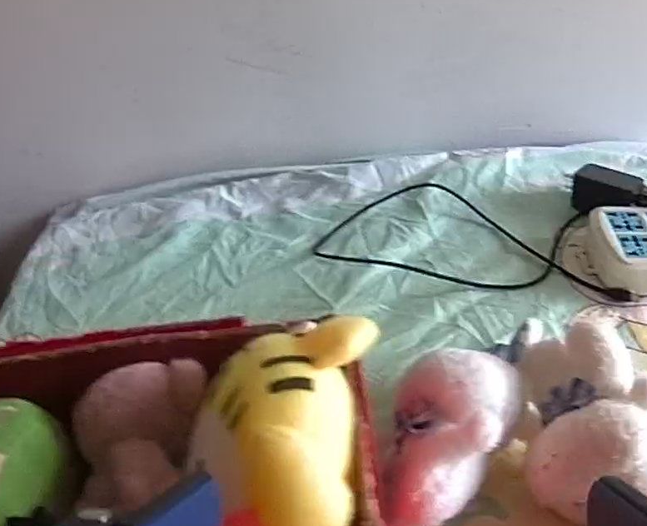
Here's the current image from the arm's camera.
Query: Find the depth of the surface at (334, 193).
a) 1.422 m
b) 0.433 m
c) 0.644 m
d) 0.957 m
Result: c
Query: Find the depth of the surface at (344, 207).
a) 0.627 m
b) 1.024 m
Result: a
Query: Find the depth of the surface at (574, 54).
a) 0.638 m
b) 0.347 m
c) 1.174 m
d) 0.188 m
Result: a
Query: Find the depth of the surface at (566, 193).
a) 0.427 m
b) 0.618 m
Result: b
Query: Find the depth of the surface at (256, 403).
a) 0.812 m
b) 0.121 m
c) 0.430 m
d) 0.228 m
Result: d
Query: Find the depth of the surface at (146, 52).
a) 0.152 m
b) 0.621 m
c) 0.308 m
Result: b
